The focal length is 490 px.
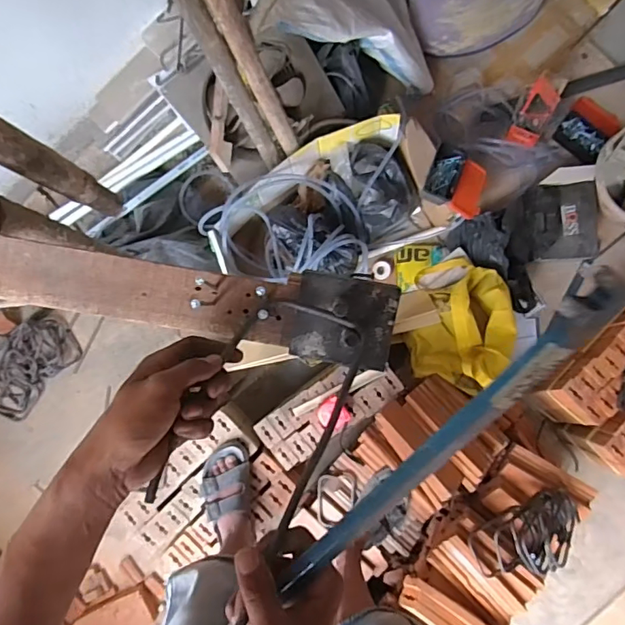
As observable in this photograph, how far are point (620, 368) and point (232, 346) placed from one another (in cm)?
106.7

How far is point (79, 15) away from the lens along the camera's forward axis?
1.110m

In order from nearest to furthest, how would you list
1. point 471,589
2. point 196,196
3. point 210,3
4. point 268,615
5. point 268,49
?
point 268,615 < point 210,3 < point 471,589 < point 268,49 < point 196,196

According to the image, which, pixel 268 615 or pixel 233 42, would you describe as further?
pixel 233 42

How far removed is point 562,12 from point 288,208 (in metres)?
0.997

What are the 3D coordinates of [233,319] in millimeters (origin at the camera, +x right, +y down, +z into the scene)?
(-73, 6, 464)

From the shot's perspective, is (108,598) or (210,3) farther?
(108,598)

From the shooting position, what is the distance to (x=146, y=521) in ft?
3.809

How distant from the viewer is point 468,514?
3.510 feet

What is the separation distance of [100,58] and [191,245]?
49.6 cm

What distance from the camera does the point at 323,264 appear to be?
1.187m

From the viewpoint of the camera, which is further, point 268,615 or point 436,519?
point 436,519

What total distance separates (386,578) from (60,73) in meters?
1.431

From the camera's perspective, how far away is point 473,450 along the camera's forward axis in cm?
108.5

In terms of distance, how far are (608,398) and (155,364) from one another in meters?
1.115

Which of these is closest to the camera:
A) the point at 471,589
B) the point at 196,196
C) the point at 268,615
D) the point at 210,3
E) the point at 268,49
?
the point at 268,615

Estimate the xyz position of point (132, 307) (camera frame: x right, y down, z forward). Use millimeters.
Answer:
(-165, -4, 462)

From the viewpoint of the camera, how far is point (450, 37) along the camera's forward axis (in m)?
1.287

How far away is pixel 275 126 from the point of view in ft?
3.666

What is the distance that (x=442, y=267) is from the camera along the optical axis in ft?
4.376

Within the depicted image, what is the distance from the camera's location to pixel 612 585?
1325mm

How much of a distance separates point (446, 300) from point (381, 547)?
63.1 cm

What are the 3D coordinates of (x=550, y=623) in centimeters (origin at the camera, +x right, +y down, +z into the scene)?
(66.3, 86.3, 134.4)
